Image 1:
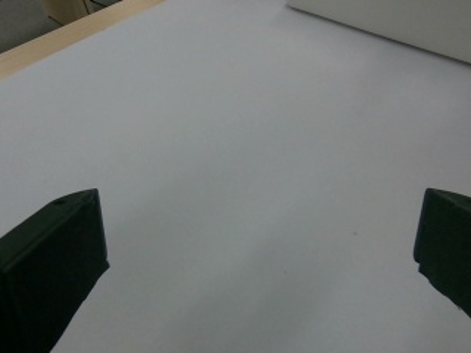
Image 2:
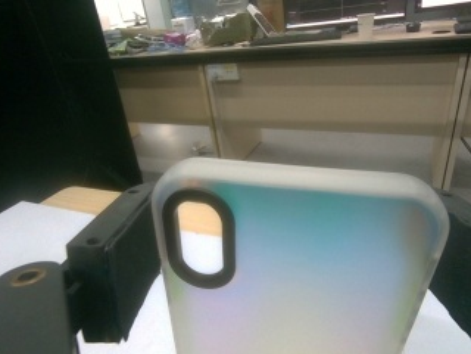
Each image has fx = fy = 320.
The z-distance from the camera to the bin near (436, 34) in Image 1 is 30.3 cm.
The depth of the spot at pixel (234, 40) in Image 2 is 169.4 cm.
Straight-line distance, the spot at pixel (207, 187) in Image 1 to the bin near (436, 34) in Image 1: 26.6 cm.
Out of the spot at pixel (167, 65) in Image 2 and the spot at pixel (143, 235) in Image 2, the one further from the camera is the spot at pixel (167, 65) in Image 2.
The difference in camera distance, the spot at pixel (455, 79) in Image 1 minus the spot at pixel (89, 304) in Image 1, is 11.9 cm.
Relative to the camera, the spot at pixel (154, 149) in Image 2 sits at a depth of 251.6 cm.
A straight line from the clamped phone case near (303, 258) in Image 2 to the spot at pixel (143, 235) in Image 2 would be 4.1 cm long.
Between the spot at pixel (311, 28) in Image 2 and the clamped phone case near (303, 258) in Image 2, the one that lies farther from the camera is the spot at pixel (311, 28) in Image 2.
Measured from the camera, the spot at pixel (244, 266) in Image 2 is 8.0 cm away.
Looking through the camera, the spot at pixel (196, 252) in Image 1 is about 19.8 cm away.
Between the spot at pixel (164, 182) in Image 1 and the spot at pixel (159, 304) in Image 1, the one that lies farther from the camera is the spot at pixel (164, 182) in Image 1.
